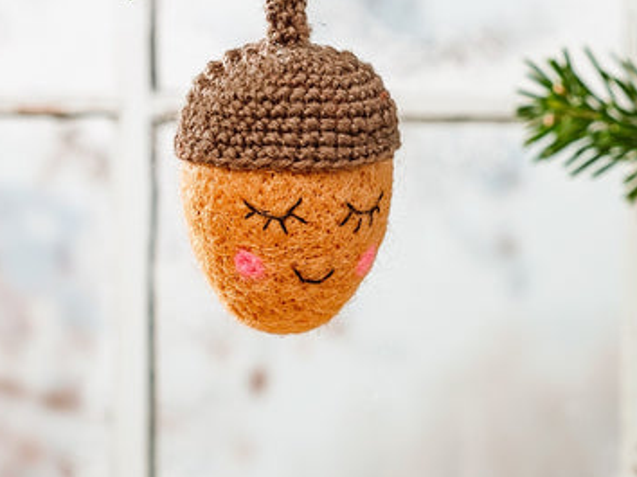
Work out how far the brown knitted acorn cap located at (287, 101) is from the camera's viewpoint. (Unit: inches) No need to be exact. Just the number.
18

